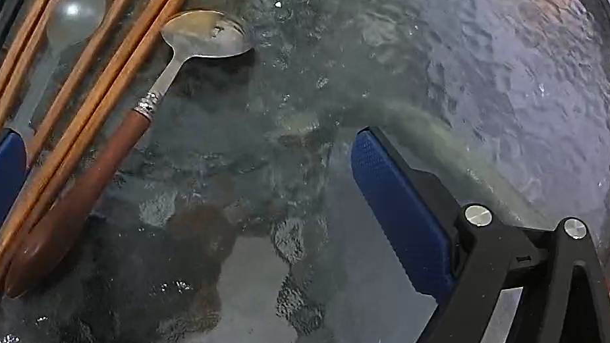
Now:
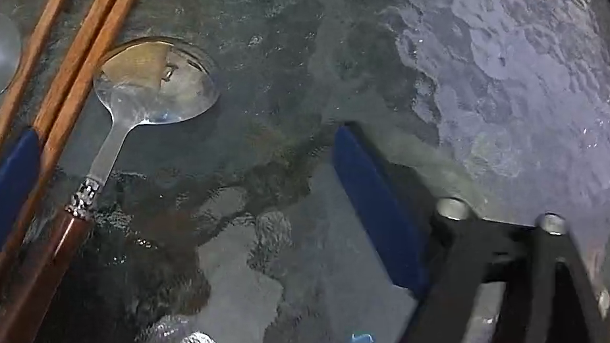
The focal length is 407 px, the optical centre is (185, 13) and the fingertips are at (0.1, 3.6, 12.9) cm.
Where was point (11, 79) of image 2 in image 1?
[95, 31]
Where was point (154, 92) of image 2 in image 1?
[205, 40]
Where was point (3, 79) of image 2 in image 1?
[89, 29]
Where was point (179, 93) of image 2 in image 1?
[223, 44]
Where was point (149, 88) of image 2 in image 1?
[201, 38]
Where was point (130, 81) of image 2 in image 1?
[187, 33]
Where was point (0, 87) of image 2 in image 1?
[87, 34]
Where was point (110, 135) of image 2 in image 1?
[171, 62]
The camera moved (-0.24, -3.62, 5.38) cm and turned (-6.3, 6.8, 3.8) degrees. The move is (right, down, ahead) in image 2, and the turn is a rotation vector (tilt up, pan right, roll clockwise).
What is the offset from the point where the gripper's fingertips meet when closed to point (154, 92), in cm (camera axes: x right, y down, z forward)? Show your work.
In image 1: (205, 40)
Lens distortion: small
Without the rotation = (205, 40) rotated by (6.3, -6.8, -3.8) degrees = (157, -5)
Parallax in y = -5 − 92 = -97 px
Pixels from centre = -5 − 13 = -18 px
Depth = (focal length × move down − pixels from centre × move ahead) ÷ parallax = (407 × (-3.62) − (-18) × 5.38) ÷ (-97) = (-1473.34 − (-96.84)) ÷ (-97) = -1376.5 ÷ (-97) = 14.2 cm
Right of the camera = (x − centre x) × depth ÷ focal length = (154 − 185) × 14.2 ÷ 407 = -1.1 cm
Down from the camera = (y − centre y) × depth ÷ focal length = (92 − 13) × 14.2 ÷ 407 = 2.8 cm
Offset = (right, down, depth) − fingertips = (-1.1, 2.8, 14.2) − (0.1, 3.6, 12.9) = (-1.2, -0.8, 1.3) cm
Between the fingers? maybe
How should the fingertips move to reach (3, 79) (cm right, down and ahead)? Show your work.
In image 1: (89, 29)
Lens distortion: large, but it has little effect on this depth
Without the rotation = (89, 29) rotated by (6.3, -6.8, -3.8) degrees = (36, -8)
Parallax in y = -8 − 79 = -87 px
Pixels from centre = -8 − 13 = -21 px
Depth = (focal length × move down − pixels from centre × move ahead) ÷ parallax = (407 × (-3.62) − (-21) × 5.38) ÷ (-87) = (-1473.34 − (-112.98)) ÷ (-87) = -1360.36 ÷ (-87) = 15.6 cm
Right of the camera ≈ -7.6 cm
Down from the camera ≈ 2.7 cm
Offset = (right, down, depth) − fingertips = (-7.6, 2.7, 15.6) − (0.1, 3.6, 12.9) = (-7.7, -0.9, 2.7) cm
Between the fingers? no
